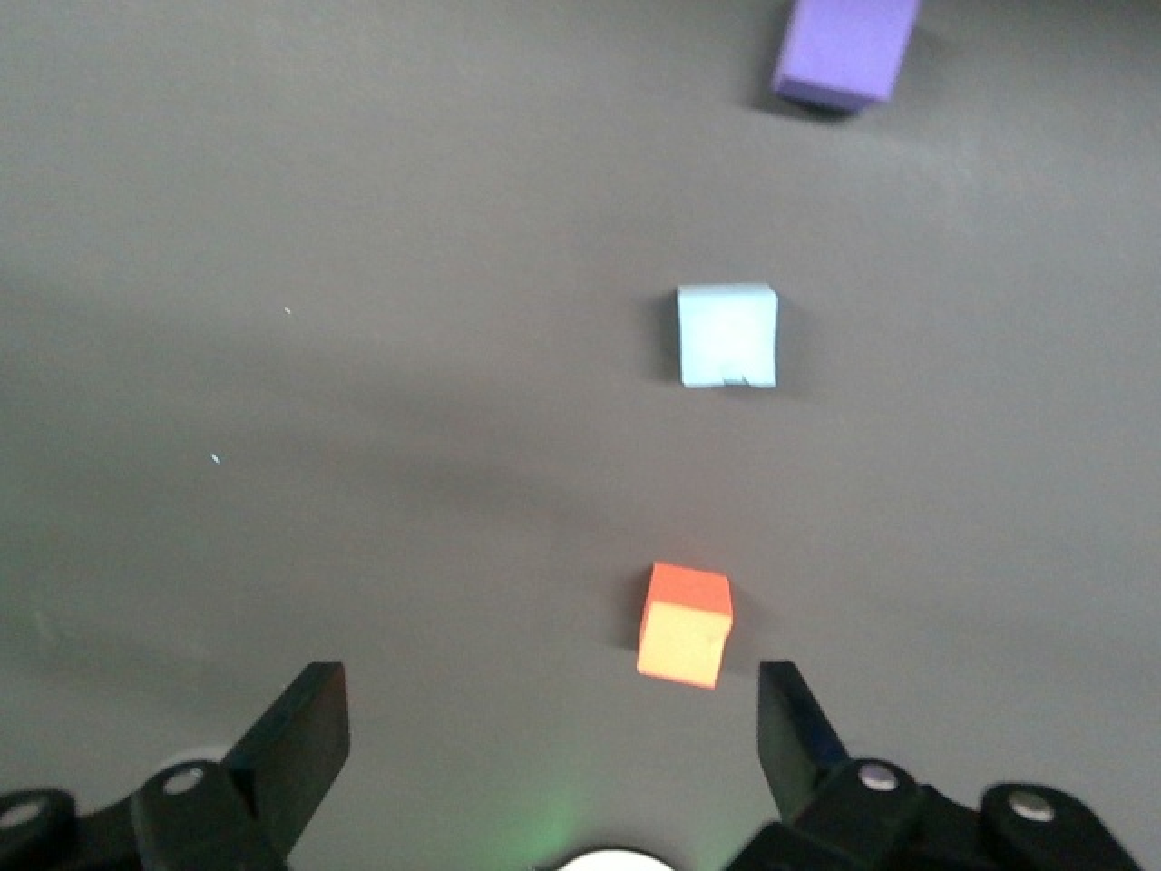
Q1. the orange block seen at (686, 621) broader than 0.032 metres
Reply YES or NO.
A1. YES.

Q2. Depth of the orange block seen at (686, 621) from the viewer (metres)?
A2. 0.511

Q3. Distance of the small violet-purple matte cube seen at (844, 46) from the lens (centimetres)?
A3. 39.4

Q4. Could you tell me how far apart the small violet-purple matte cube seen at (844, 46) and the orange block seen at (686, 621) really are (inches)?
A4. 15.0

